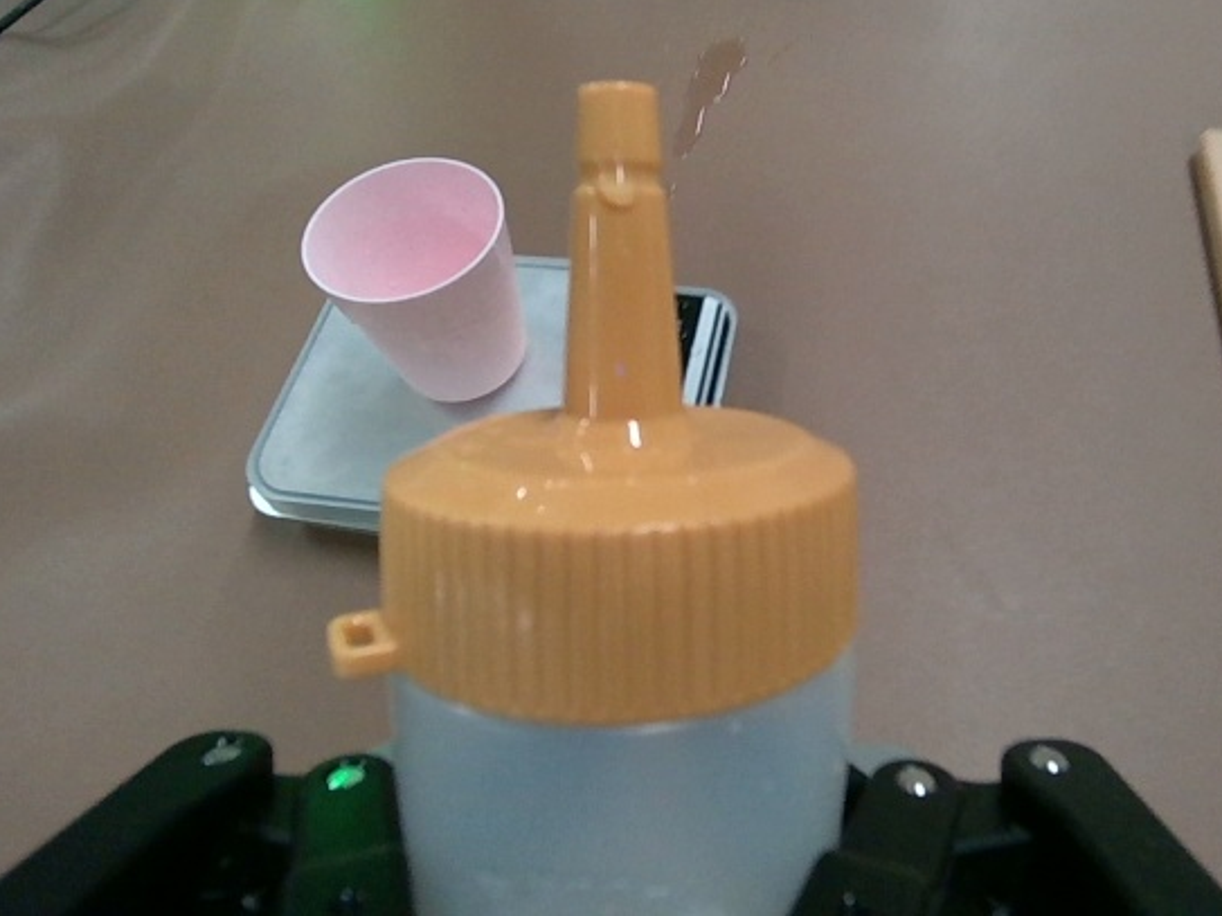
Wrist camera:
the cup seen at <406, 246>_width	9.8 centimeters
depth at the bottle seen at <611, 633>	7.2 centimeters
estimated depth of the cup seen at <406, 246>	37.3 centimeters
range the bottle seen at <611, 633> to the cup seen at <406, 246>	33.6 centimeters
